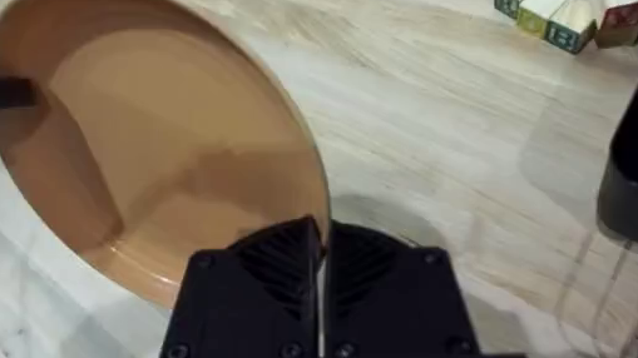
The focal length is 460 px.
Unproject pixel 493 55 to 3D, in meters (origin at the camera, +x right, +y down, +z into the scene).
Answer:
(0.165, -0.118, 0.440)

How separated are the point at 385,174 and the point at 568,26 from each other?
19.9 cm

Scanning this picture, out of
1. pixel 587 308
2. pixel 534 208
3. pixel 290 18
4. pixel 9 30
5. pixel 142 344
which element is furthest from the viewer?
pixel 290 18

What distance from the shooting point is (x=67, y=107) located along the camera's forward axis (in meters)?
0.220

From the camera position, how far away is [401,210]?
1.348 feet

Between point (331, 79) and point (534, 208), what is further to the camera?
point (331, 79)

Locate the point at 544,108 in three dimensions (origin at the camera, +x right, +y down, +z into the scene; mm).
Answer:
(198, -62, 406)

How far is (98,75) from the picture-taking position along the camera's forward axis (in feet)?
0.678

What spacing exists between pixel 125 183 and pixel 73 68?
6.1 cm

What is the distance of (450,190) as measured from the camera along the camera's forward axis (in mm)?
404

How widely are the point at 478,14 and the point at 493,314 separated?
291 millimetres

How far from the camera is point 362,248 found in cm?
16.7

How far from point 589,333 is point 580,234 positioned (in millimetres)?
75

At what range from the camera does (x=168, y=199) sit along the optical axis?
0.231 metres

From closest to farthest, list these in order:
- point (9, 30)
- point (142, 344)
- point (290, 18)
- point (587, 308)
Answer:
point (9, 30)
point (587, 308)
point (142, 344)
point (290, 18)

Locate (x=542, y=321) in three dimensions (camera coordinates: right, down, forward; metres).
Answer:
(0.169, 0.108, 0.347)

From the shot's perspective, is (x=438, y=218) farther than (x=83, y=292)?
No

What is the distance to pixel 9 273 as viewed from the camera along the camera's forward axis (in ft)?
1.727

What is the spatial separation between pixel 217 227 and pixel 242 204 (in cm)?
2.3

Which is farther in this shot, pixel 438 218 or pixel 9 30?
pixel 438 218

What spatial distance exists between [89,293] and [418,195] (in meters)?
0.356

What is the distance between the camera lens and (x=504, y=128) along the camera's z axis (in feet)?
1.346

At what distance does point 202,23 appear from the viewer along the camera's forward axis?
173mm
